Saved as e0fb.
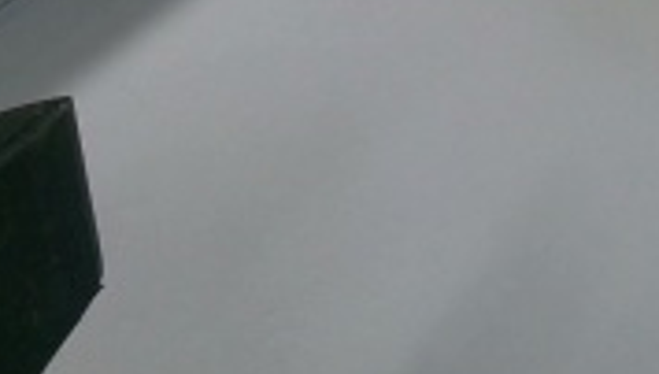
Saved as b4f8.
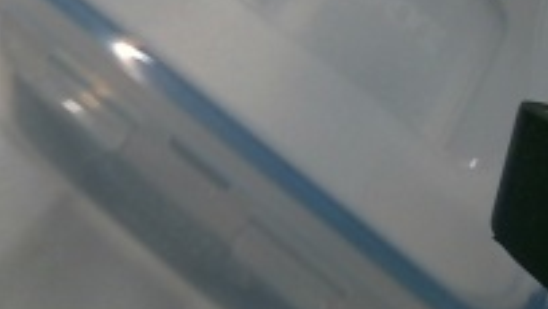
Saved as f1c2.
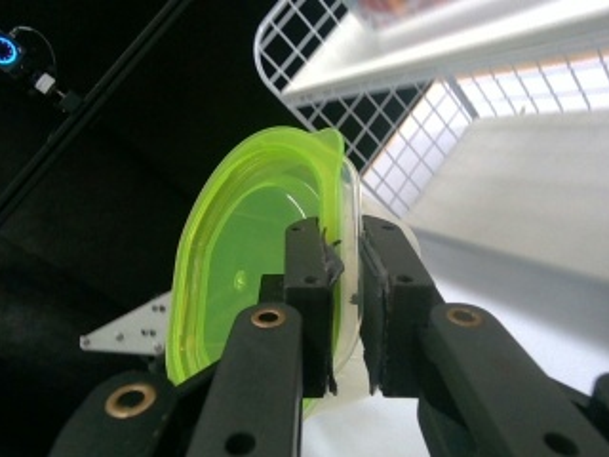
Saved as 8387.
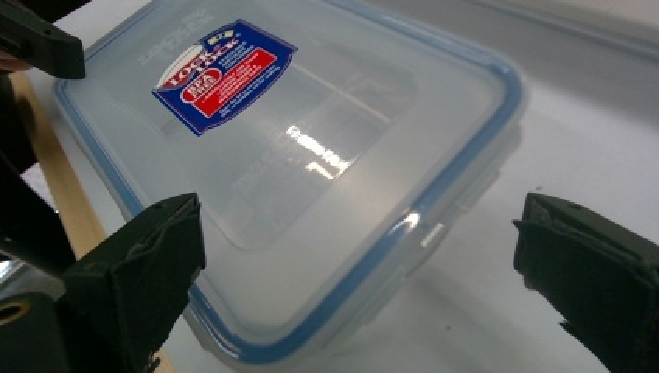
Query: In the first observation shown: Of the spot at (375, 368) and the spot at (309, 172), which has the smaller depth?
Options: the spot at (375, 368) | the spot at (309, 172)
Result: the spot at (375, 368)
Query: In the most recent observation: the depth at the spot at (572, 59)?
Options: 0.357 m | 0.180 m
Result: 0.180 m
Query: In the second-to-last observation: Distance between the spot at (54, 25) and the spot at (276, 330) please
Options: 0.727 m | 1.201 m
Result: 1.201 m
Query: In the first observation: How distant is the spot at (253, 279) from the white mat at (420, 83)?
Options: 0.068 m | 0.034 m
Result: 0.068 m
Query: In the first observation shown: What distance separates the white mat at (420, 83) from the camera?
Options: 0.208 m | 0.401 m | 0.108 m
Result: 0.208 m
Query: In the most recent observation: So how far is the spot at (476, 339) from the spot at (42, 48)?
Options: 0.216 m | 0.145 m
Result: 0.216 m
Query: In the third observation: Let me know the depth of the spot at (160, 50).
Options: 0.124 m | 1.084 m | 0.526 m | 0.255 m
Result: 1.084 m
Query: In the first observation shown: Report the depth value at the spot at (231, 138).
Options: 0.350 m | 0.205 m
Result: 0.205 m
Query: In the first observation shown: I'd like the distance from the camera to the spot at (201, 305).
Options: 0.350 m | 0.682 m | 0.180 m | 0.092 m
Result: 0.180 m
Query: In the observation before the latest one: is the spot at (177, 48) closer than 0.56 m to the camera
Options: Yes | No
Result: No
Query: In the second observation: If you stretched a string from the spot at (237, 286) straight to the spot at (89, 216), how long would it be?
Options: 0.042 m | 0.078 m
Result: 0.042 m
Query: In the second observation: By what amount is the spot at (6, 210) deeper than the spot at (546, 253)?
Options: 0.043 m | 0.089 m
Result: 0.043 m
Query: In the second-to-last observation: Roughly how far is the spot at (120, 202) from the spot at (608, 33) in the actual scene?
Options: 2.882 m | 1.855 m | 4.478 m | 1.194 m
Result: 1.194 m
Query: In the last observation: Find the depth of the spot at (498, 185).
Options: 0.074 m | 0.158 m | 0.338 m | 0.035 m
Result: 0.158 m
